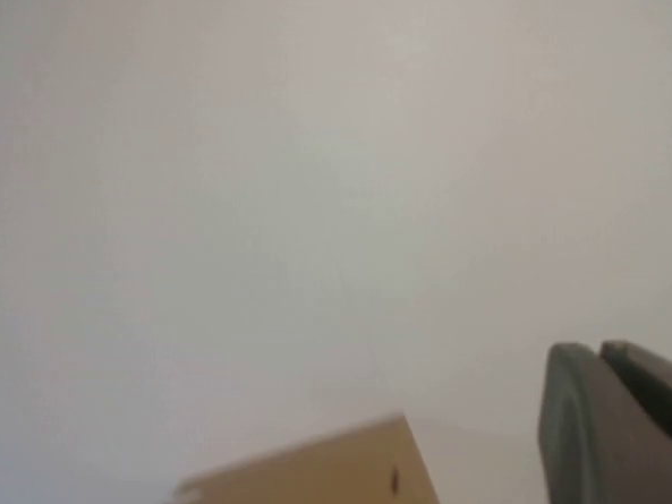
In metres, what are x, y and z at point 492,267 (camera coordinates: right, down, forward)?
(0.141, 0.014, 0.620)

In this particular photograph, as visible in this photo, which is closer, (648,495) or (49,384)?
(648,495)

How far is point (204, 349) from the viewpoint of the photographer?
2.080 feet

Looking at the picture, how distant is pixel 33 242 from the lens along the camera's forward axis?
646mm

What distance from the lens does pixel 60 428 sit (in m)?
0.64

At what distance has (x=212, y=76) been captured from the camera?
641 mm

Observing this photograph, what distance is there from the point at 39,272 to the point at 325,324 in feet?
0.90

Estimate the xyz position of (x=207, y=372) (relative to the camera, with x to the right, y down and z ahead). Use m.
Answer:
(-0.119, 0.112, 0.633)

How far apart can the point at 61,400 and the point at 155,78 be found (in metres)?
0.31

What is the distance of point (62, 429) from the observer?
63.9 cm

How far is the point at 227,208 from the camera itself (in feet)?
2.09

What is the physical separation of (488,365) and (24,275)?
43.8 cm

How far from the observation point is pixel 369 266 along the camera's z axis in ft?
2.06

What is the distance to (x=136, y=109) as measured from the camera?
64.5 cm

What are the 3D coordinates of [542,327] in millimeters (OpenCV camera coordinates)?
(185, 68, 616)

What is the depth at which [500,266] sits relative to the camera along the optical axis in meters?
0.62

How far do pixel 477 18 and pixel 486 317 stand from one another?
0.27 m

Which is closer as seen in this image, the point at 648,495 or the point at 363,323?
the point at 648,495

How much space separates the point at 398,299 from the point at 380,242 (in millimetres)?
55

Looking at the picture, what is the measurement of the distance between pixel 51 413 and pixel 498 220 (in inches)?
17.71

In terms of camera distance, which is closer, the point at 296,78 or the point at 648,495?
the point at 648,495
